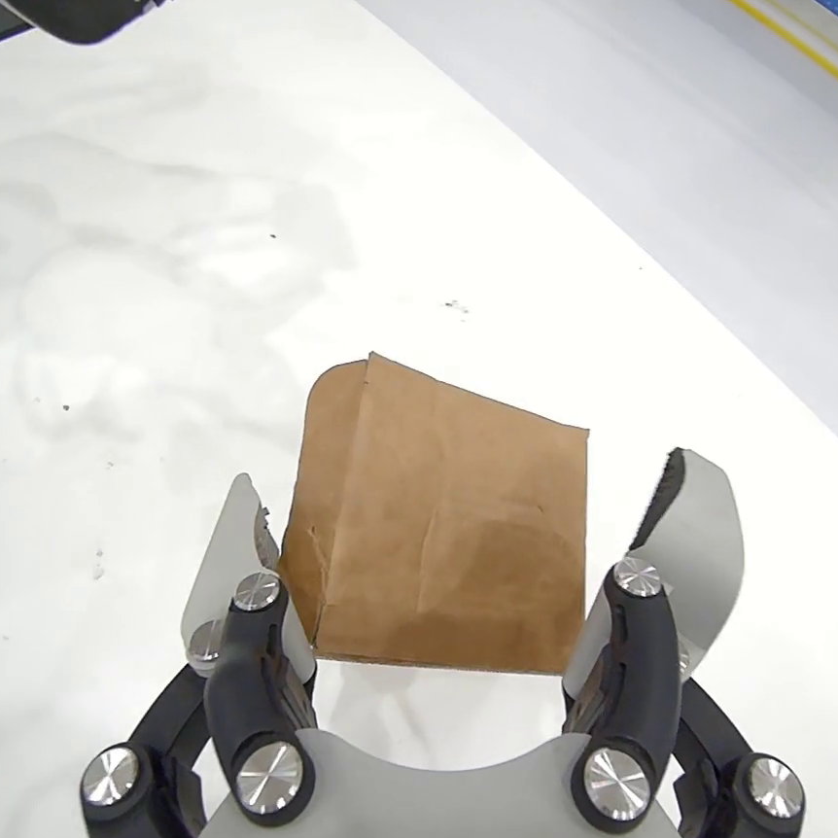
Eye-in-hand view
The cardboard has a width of 7.9 cm.
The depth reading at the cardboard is 11.6 cm.
